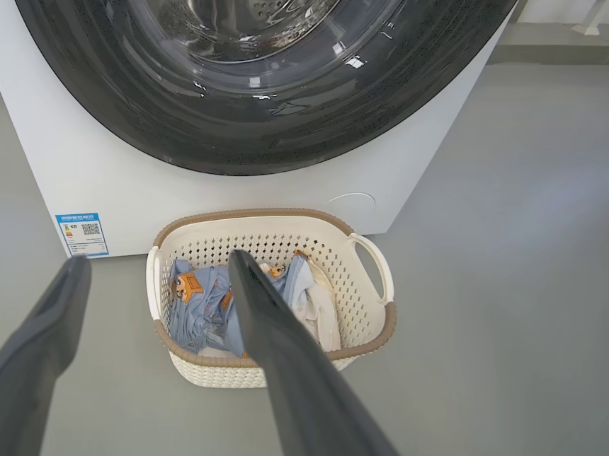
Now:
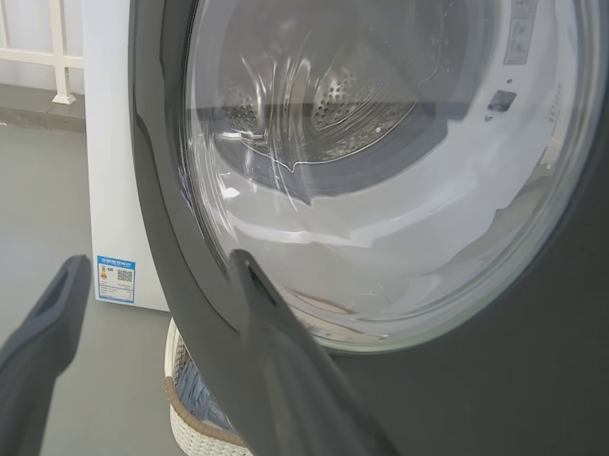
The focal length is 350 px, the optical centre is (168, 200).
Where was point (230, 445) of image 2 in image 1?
[231, 369]
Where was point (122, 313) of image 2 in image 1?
[99, 266]
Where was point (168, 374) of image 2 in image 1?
[156, 317]
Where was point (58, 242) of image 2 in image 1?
[16, 211]
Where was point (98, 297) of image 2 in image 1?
[70, 257]
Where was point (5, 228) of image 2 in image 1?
out of view
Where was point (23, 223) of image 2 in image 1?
out of view
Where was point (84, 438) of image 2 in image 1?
[89, 396]
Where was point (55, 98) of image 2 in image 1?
out of view
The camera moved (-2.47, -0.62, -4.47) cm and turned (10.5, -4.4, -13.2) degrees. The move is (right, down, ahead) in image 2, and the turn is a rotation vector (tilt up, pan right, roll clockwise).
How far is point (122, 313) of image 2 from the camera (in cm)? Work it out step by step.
Same point in image 1: (99, 266)
Lens distortion: small
Corrected for the turn = (99, 266) rotated by (-10.5, 4.4, 13.2) degrees = (103, 318)
Shift in x = 103 - 122 = -19 px
Pixels from centre = 103 - 168 = -65 px
Depth = (focal length * move right - pixels from centre * move ahead) / shift = (350 * (-2.47) - (-65) * (-4.47)) / (-19) = (-864.5 - 290.55) / (-19) = -1155.05 / (-19) = 60.8 cm
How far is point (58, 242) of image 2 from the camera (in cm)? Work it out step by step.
Same point in image 1: (16, 211)
Lens distortion: small
Corrected for the turn = (16, 211) rotated by (-10.5, 4.4, 13.2) degrees = (39, 243)
Shift in x = 39 - 58 = -19 px
Pixels from centre = 39 - 168 = -129 px
Depth = (focal length * move right - pixels from centre * move ahead) / shift = (350 * (-2.47) - (-129) * (-4.47)) / (-19) = (-864.5 - 576.63) / (-19) = -1441.13 / (-19) = 75.8 cm
